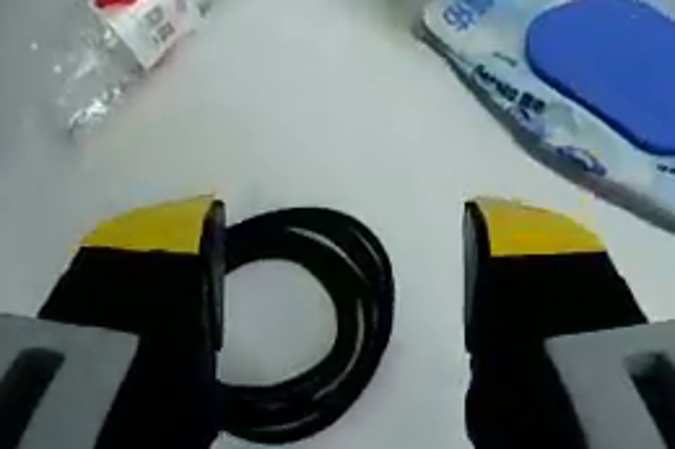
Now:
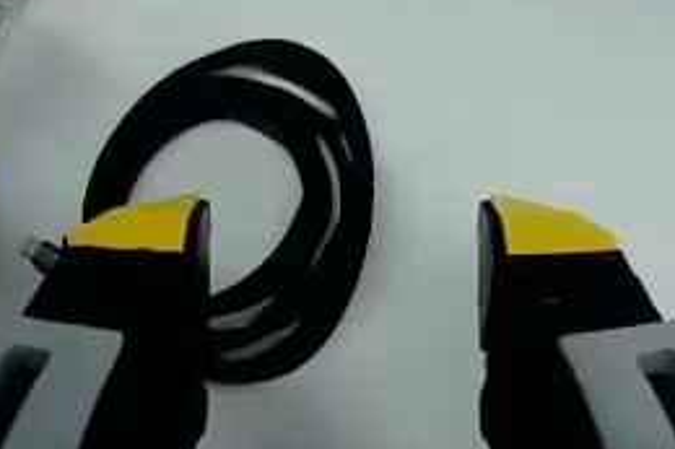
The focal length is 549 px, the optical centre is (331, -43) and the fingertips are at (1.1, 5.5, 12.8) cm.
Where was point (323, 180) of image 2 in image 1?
[352, 331]
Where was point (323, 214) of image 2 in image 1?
[346, 357]
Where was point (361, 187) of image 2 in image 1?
[378, 341]
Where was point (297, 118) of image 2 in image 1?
[346, 280]
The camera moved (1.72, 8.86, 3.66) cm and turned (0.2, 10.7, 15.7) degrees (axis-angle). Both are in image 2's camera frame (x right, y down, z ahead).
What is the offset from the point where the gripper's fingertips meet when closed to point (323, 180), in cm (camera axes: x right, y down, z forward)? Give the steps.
In image 1: (352, 331)
Lens distortion: too large to triangulate
Depth ≈ 14.9 cm
Right of the camera ≈ -0.2 cm
Down from the camera ≈ 6.4 cm
Offset = (right, down, depth) - fingertips = (-0.2, 6.4, 14.9) - (1.1, 5.5, 12.8) = (-1.3, 0.9, 2.1) cm
Would closing now pinch that exact spot? no
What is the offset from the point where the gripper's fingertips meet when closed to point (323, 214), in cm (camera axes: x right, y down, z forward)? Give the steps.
In image 1: (346, 357)
Lens distortion: too large to triangulate
Depth ≈ 14.1 cm
Right of the camera ≈ -0.2 cm
Down from the camera ≈ 7.2 cm
Offset = (right, down, depth) - fingertips = (-0.2, 7.2, 14.1) - (1.1, 5.5, 12.8) = (-1.3, 1.7, 1.3) cm
Would closing now pinch that exact spot? maybe
